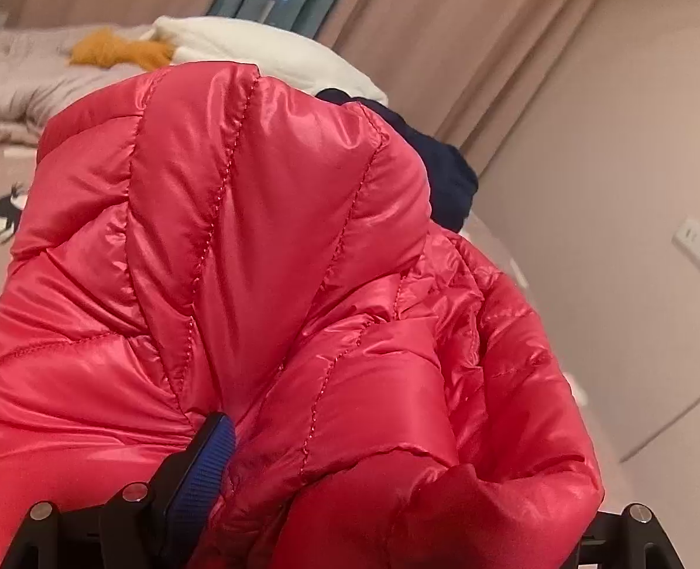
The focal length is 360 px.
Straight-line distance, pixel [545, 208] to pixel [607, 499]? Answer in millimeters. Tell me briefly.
The direct distance between pixel [545, 208] and pixel [607, 499] works out to 1018 millimeters.

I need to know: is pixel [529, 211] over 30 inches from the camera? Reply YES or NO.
YES.

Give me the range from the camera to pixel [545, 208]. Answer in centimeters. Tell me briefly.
The estimated depth of pixel [545, 208] from the camera is 111.2 centimeters.

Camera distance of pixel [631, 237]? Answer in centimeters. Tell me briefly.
The estimated depth of pixel [631, 237] from the camera is 79.1 centimeters.

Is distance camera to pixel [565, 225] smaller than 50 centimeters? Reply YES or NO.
NO.

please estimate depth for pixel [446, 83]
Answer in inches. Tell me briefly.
The camera sees pixel [446, 83] at a depth of 45.5 inches.

